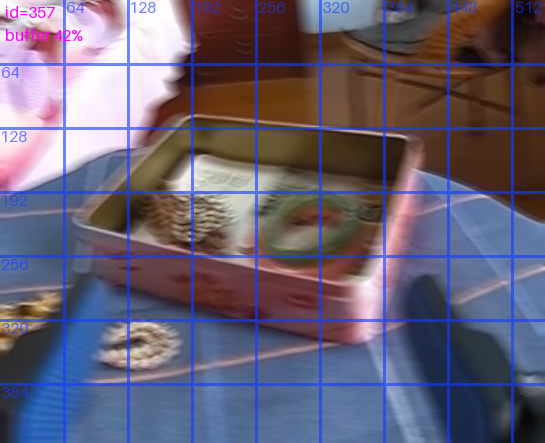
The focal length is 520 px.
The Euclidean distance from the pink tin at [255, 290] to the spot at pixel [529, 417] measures 22.5 cm.
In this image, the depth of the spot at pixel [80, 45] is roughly 121.4 cm.
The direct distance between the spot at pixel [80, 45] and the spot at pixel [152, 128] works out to 74.2 cm.
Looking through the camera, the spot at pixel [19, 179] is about 83.4 cm away.
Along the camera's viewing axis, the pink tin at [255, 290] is 29.0 cm out.
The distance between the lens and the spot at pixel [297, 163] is 41.8 cm.
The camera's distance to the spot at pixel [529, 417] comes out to 7.2 cm.
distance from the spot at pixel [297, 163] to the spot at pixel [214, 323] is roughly 16.3 cm
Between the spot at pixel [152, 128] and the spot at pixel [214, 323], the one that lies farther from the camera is the spot at pixel [152, 128].
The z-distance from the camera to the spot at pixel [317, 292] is 27.1 cm.
